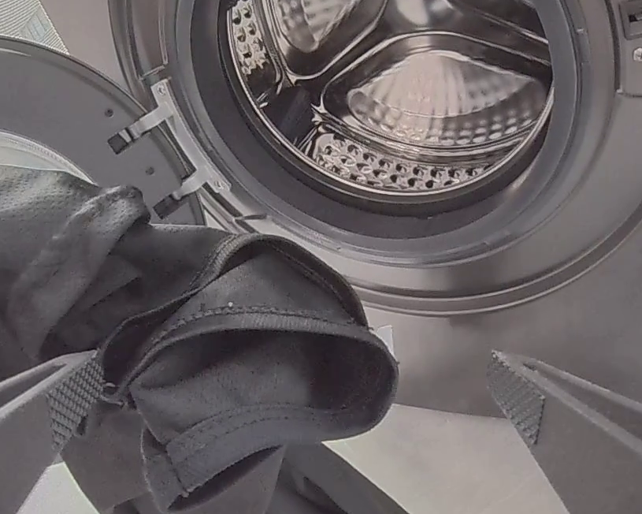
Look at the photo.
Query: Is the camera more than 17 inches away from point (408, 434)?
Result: yes
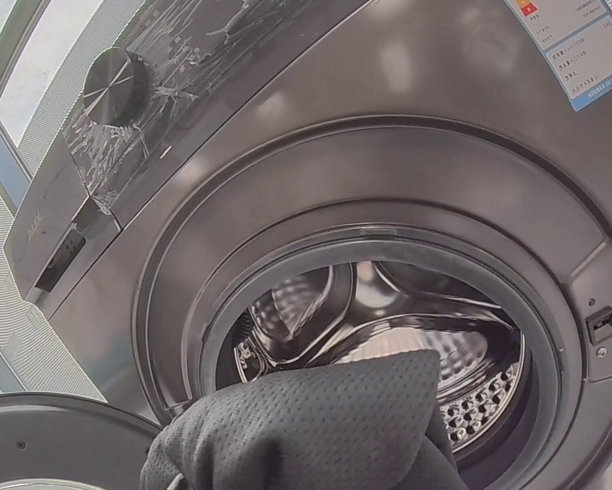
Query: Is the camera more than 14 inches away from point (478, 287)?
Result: no
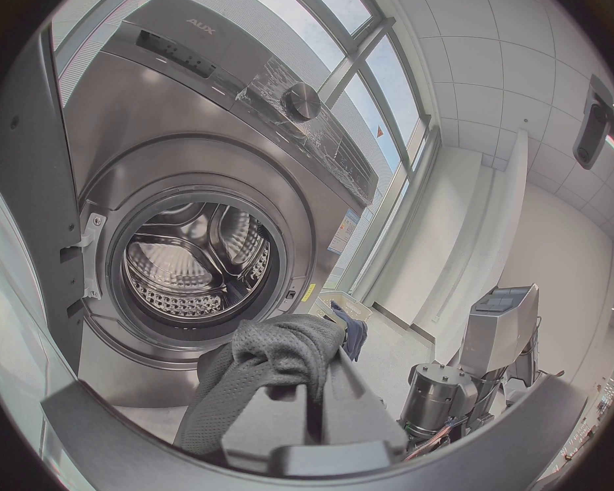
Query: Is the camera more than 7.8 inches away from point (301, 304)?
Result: yes
